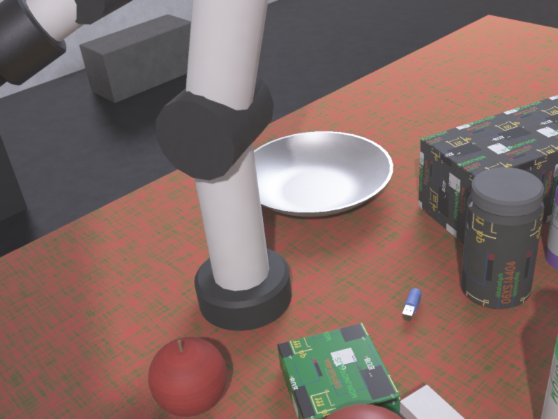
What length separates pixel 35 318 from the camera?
63.6 cm

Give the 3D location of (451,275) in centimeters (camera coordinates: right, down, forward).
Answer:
(16.4, 6.3, 63.0)

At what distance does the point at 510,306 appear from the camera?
0.578 m

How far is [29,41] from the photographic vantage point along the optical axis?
2.158ft

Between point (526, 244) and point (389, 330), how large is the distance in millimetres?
136

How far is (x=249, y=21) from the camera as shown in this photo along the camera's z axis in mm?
447

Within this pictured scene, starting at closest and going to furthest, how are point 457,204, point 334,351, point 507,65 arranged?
1. point 334,351
2. point 457,204
3. point 507,65

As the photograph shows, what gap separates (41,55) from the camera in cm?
67.3

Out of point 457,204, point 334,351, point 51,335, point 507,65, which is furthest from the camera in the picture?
point 507,65

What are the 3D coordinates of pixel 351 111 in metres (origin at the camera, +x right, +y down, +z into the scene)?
(0.103, -0.138, 0.936)

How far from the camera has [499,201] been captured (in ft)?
1.721

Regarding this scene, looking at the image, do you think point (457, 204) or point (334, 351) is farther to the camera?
point (457, 204)

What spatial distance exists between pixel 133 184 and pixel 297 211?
2044 mm

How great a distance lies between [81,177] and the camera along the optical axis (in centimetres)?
272.3

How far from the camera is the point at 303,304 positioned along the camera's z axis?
61.7cm

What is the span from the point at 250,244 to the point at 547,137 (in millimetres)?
321

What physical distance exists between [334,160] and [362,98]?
0.641 feet

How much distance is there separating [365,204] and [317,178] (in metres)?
0.077

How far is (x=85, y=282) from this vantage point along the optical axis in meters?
0.674

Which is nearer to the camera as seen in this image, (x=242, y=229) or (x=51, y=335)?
(x=242, y=229)

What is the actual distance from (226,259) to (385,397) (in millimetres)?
177

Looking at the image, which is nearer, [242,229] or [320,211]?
[242,229]

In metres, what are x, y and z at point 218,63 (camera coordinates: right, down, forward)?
(-0.042, -0.101, 0.463)
